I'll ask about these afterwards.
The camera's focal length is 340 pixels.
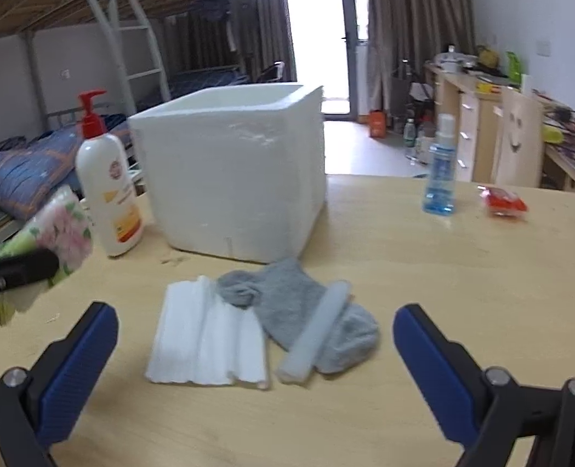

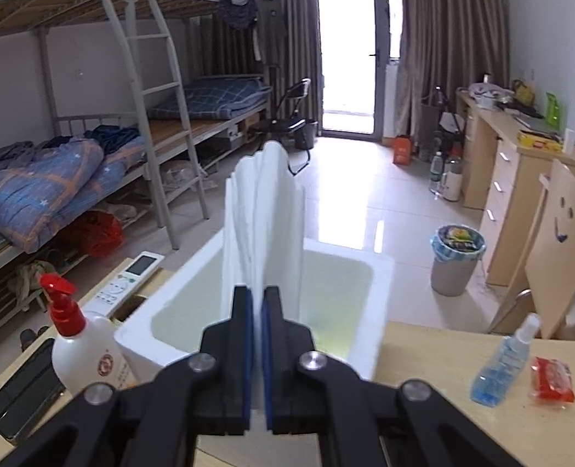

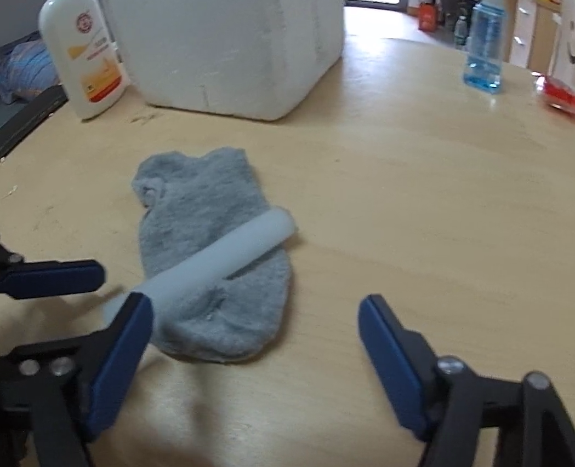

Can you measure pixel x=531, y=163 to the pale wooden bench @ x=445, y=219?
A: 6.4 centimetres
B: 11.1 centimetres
B
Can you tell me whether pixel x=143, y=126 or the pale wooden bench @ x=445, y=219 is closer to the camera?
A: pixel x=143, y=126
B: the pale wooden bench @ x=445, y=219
B
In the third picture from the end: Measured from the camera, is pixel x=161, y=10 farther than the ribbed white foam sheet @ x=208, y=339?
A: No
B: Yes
B
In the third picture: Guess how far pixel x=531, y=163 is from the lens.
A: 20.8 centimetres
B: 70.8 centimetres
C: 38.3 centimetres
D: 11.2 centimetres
A
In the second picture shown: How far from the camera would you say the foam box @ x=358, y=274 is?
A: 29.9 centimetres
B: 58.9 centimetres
A
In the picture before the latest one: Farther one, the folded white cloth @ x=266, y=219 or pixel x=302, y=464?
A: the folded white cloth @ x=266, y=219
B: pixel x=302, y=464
B
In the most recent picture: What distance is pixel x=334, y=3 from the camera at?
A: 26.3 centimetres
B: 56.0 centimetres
A
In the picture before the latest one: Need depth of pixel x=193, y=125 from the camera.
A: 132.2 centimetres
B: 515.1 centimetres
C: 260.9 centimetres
C
